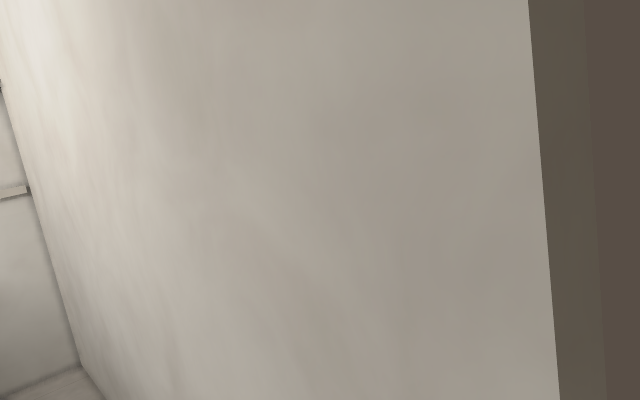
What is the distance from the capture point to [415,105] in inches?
17.53

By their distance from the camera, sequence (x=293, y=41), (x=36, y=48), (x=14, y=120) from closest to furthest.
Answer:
(x=293, y=41) < (x=36, y=48) < (x=14, y=120)

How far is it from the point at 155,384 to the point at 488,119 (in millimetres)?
1427

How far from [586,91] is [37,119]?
79.29 inches

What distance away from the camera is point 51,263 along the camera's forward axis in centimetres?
267.9

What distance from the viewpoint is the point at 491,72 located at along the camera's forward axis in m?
0.379

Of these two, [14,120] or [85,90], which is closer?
[85,90]

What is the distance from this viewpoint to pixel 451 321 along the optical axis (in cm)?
47.9

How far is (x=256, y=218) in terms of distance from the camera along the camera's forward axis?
73.4 centimetres

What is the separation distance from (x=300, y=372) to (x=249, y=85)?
42.3 centimetres

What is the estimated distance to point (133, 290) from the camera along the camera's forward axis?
4.684ft

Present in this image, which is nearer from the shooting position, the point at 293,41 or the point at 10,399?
the point at 293,41

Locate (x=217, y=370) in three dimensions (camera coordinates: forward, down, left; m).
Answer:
(1.040, 0.354, 0.213)

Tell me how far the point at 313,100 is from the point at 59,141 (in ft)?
4.753

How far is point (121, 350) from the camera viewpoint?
1793 mm

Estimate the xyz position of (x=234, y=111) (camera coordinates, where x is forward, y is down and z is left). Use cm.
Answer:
(70.4, -12.4, 12.0)

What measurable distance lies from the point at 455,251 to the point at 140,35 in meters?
0.720

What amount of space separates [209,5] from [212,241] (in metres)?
0.396

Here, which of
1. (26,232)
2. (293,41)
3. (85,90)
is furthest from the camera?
(26,232)

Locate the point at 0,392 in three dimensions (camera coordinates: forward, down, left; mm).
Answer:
(2571, 988, 1639)

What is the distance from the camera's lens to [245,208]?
0.754m

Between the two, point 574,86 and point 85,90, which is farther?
point 85,90

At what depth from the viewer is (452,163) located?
43.0 centimetres
